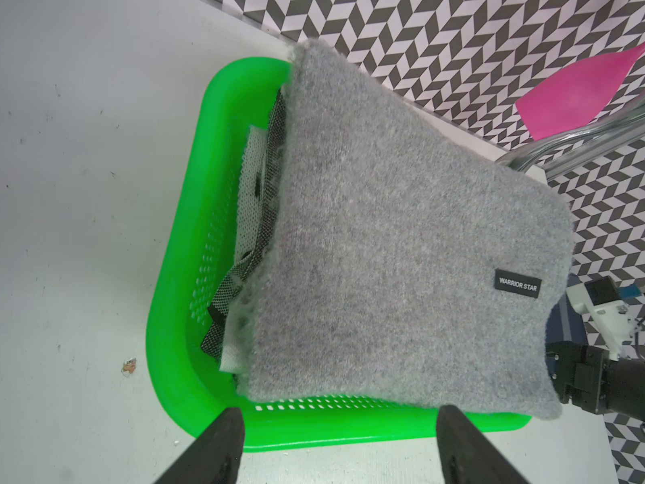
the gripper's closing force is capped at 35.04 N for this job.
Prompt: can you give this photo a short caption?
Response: folded fabric in a bright plastic basket

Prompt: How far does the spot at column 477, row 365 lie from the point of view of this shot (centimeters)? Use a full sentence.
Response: The camera's distance to the spot at column 477, row 365 comes out to 22.8 cm.

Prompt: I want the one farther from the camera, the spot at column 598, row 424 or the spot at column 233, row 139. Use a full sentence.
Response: Between the spot at column 598, row 424 and the spot at column 233, row 139, the object deeper in the scene is the spot at column 598, row 424.

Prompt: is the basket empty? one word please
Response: no

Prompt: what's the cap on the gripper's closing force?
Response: 35.04 N

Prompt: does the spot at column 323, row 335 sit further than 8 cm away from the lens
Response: yes

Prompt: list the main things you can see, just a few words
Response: grey folded cloth, green basket, white table, patterned floor, pink object, gripper fingers

